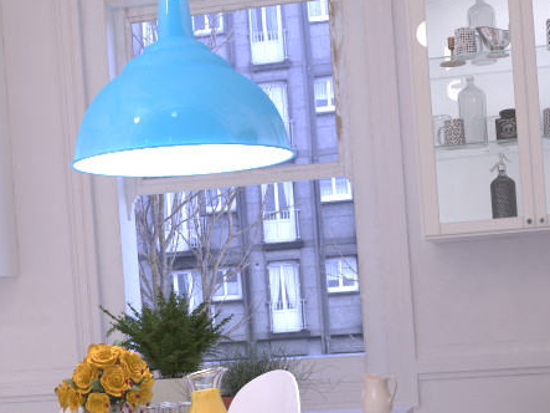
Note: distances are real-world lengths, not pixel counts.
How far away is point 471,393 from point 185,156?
5.98 feet

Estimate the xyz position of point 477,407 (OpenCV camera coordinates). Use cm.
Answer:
(80, 80, 430)

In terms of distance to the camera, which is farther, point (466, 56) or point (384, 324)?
point (384, 324)

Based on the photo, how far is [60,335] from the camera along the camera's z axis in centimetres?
475

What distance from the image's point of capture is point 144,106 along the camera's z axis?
259 centimetres

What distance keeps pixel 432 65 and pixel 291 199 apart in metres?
4.00

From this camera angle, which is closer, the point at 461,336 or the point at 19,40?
the point at 461,336

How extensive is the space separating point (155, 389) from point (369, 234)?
110cm

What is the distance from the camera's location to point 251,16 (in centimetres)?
480

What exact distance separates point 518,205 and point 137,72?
1.76 metres

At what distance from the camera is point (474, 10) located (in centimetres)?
402

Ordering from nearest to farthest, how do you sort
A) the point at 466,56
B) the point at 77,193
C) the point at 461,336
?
the point at 466,56 < the point at 461,336 < the point at 77,193

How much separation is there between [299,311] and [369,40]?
3.70 meters

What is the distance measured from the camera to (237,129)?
2.60m

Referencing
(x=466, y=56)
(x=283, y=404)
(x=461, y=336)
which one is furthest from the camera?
(x=461, y=336)

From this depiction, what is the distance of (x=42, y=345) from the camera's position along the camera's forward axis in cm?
477

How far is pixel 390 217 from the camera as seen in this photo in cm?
443

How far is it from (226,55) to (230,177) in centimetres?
52

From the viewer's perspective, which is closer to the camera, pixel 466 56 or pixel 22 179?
pixel 466 56

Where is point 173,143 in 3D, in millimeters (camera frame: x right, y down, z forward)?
(-231, -141, 2548)

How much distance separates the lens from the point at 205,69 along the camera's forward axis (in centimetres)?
268

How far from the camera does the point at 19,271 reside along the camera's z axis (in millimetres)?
4820

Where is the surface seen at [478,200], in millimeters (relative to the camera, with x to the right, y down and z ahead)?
(737, -20, 3967)
